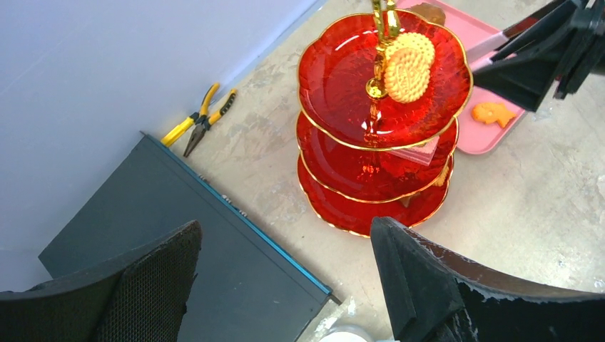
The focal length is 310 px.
Pushing the small orange swirl biscuit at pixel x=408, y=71 to the pink tray at pixel x=479, y=137 moves it, in depth from the camera, farther
In image terms, to be aligned with the gripper, the small orange swirl biscuit must travel to the left.
Along the image's vertical axis, the small orange swirl biscuit is displaced from the pink tray at pixel x=479, y=137 in this direction: up.
Best lateral move for the gripper to clear the pink tray at pixel x=479, y=137: left.
